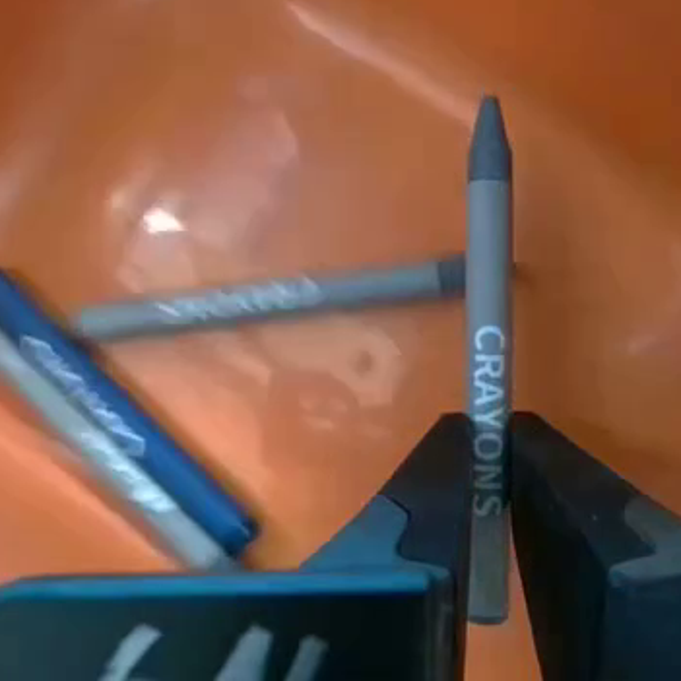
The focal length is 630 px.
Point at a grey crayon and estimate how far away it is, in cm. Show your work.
Pixel: (486, 315)
Edge pixels: (488, 96), (488, 623)
Apparent size = 623 - 96 = 527 px
Real size ≈ 8.2 cm
Distance = focal length × real size / apparent size = 630 × 8.2 / 527 = 9.8 cm
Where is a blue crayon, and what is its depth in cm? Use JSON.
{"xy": [103, 404], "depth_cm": 12.8}
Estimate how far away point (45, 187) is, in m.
0.13
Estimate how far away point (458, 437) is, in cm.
9.3
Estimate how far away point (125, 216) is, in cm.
13.1
